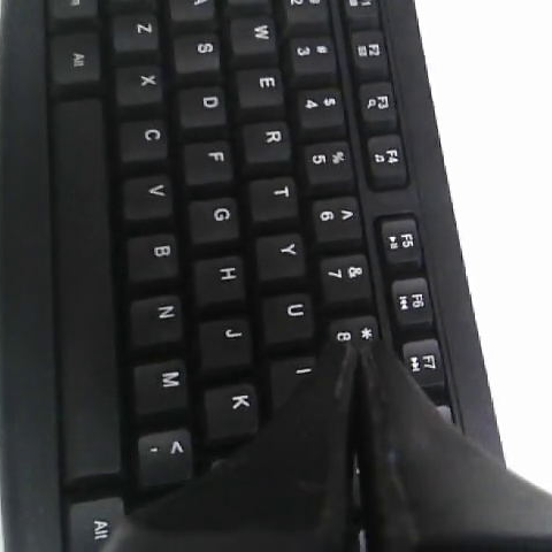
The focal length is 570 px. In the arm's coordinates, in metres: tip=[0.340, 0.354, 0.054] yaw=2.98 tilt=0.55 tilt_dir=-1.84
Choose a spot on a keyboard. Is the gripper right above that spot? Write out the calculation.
Keyboard: pixel (221, 198)
Spot straight below the gripper: (340, 398)
Error right in the picture ≈ -0.039 m
Error up in the picture ≈ 0.060 m
Picture right, in the arm's axes = (cos(yaw), sin(yaw)) = (cos(2.98), sin(2.98)) = (-0.987, 0.161)
Picture up, in the arm's axes = (-sin(yaw), cos(yaw)) = (-0.161, -0.987)
Move = error right × picture right + error up × picture up = -0.039 × (-0.987, 0.161) + 0.060 × (-0.161, -0.987) = (0.029, -0.065) m
Target = tip + move = (0.340, 0.354) + (0.029, -0.065) = (0.369, 0.289) m
Distance to move = √(0.029² + (-0.065)²) = 0.071 m
Lined up (within 0.02 m)? 0.071 ≥ 0.02, so no
